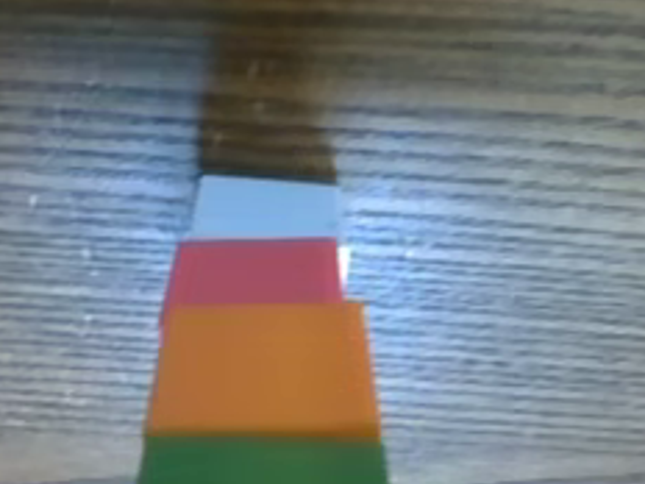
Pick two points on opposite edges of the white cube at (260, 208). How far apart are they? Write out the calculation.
True size ≈ 2.6 cm
Edge pixels: (193, 208), (340, 208)
Apparent size = 340 - 193 = 147 px
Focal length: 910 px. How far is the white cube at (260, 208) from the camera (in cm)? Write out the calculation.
Distance from the camera = focal length * true size / apparent size = 910 * 2.6 / 147 = 16.1 cm
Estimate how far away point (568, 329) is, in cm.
18.0
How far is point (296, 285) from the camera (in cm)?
12.3
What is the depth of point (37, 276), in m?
0.18
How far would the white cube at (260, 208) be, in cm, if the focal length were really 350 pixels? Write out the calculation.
Distance from the camera = focal length * true size / apparent size = 350 * 2.6 / 147 = 6.2 cm
